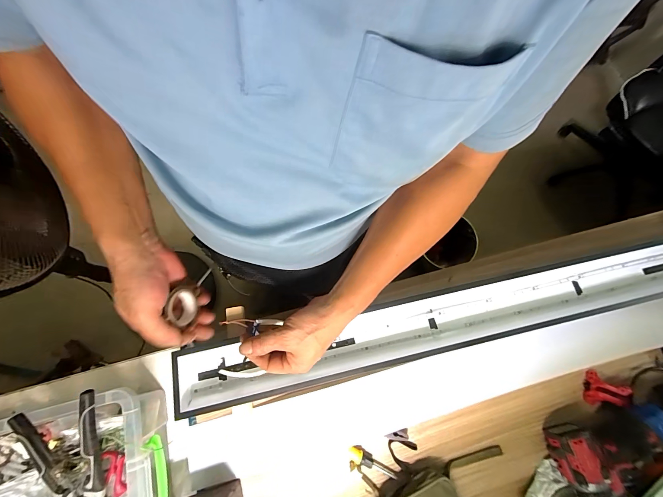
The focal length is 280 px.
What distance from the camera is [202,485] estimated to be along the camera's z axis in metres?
0.463

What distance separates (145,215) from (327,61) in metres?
0.283

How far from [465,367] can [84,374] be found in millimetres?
726

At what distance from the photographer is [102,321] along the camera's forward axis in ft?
3.734

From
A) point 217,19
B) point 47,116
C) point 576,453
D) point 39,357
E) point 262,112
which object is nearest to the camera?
point 217,19

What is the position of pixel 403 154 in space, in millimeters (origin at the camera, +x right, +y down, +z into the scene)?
(52, -68, 202)

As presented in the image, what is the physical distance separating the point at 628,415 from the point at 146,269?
773mm

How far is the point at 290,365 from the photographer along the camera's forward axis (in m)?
0.344

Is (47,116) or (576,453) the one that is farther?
(576,453)

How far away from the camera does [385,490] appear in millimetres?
455

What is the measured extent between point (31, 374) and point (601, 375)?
1846mm

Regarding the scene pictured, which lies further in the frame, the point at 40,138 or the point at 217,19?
the point at 40,138

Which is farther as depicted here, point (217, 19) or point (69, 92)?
point (69, 92)

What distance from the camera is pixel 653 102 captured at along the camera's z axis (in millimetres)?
1058

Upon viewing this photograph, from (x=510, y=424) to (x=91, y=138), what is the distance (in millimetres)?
717

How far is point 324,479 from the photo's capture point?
1.533 feet

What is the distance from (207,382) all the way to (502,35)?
1.856ft

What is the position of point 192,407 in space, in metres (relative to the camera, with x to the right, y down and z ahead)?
(-0.227, 0.260, 0.459)

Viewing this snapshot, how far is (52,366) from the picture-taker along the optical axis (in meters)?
1.124

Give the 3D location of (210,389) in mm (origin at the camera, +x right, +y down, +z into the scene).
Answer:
(-203, 238, 473)

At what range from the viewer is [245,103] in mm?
172

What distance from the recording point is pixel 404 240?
1.004ft

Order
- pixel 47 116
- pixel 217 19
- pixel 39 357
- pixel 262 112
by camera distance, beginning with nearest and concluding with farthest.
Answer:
1. pixel 217 19
2. pixel 262 112
3. pixel 47 116
4. pixel 39 357
